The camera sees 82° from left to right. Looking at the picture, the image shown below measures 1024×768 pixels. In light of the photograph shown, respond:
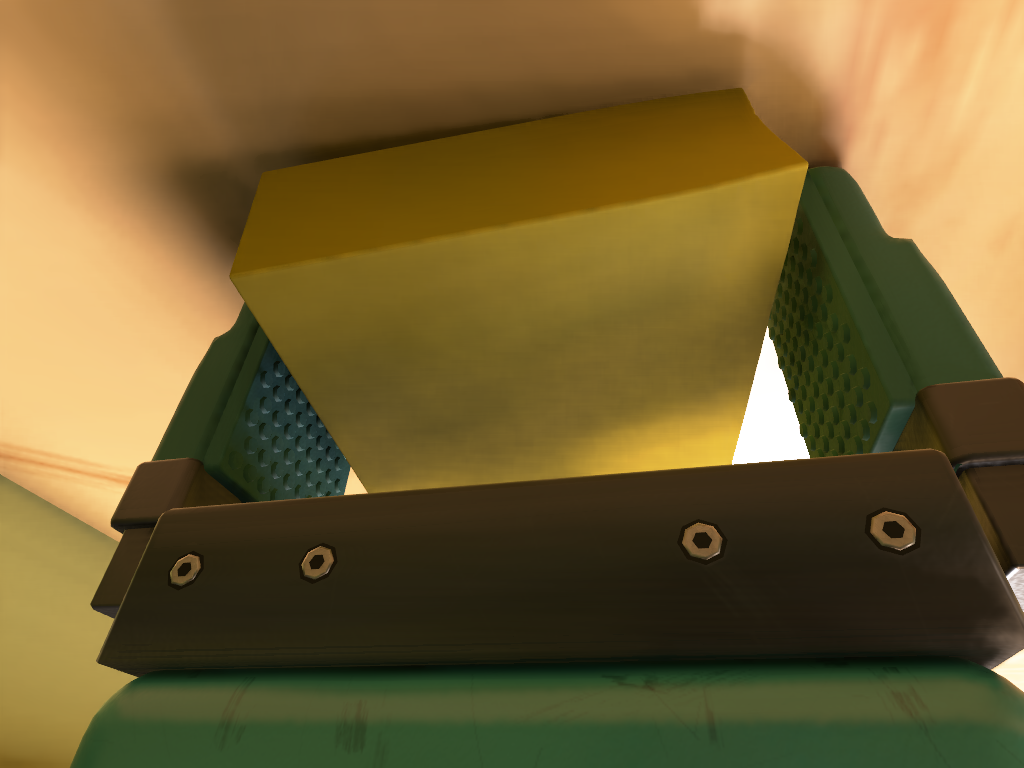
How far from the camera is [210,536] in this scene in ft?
0.246

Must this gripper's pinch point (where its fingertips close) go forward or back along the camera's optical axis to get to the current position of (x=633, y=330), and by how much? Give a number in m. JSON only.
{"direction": "back", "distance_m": 0.032}

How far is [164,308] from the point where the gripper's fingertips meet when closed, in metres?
0.089

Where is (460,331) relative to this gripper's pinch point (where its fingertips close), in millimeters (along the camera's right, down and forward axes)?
(-15, 13, -36)

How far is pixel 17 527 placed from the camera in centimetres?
20.8

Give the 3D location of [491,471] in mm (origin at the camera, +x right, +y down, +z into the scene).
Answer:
(-4, 18, 125)

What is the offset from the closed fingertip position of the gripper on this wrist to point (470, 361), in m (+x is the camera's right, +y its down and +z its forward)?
(-0.014, 0.017, -0.030)

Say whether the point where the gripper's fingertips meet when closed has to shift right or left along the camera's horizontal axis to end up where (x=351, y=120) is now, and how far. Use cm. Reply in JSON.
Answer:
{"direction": "left", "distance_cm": 3.4}

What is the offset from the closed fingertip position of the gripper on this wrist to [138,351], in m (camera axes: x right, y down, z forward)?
(-0.102, 0.013, 0.022)

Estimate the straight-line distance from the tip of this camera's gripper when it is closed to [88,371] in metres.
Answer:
0.125

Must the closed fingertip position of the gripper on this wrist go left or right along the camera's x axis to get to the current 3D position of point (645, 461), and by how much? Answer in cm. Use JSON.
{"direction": "right", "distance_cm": 2.2}

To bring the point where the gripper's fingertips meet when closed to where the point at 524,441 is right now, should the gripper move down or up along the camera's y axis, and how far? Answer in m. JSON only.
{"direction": "down", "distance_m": 0.033}

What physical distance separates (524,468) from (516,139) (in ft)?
0.212

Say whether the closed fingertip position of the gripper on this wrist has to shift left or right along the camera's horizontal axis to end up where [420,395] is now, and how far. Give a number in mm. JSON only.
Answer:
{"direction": "left", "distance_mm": 23}

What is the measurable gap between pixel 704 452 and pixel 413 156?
0.084 metres

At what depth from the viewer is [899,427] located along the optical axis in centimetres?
7.7

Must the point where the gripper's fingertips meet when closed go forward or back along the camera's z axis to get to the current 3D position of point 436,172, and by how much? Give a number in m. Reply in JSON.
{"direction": "back", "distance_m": 0.038}

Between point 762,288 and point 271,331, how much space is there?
7.7 cm

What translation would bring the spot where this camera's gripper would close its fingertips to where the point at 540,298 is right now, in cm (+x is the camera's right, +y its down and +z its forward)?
(-0.3, 0.8, -3.9)

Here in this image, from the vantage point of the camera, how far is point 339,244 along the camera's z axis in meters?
0.082
